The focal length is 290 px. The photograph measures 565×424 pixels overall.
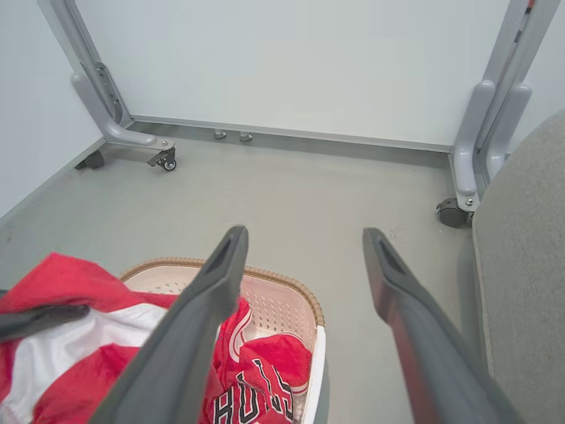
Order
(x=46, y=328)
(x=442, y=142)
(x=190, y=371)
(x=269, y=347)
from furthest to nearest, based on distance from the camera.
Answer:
(x=442, y=142) > (x=269, y=347) > (x=46, y=328) > (x=190, y=371)

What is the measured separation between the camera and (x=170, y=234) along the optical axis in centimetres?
66.1

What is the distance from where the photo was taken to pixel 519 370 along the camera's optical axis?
26.0 centimetres

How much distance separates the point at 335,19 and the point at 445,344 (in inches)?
25.70

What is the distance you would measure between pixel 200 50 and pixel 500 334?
2.573 ft

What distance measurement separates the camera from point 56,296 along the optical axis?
0.18 metres

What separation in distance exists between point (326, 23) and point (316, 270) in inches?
19.47

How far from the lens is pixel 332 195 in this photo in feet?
2.28

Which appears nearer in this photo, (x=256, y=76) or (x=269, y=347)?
(x=269, y=347)

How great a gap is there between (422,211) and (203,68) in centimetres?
62.8

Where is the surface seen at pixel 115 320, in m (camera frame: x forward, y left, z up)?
(0.199, 0.113, -0.074)

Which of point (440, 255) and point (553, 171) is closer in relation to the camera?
point (553, 171)

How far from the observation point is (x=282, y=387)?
34.9 cm

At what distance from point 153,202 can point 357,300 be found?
541 millimetres

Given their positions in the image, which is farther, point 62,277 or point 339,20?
point 339,20

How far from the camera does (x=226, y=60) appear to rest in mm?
691

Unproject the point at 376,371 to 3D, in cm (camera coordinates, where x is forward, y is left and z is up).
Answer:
(42.7, -14.2, -23.9)

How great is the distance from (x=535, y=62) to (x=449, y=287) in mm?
450

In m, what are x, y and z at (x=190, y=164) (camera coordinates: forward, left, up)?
(0.840, 0.262, 0.137)

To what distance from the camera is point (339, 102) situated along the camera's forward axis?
2.230ft

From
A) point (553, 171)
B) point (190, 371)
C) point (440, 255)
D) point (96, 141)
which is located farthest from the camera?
point (96, 141)

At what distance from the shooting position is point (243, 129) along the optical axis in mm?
818

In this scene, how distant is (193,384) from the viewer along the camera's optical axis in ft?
0.21
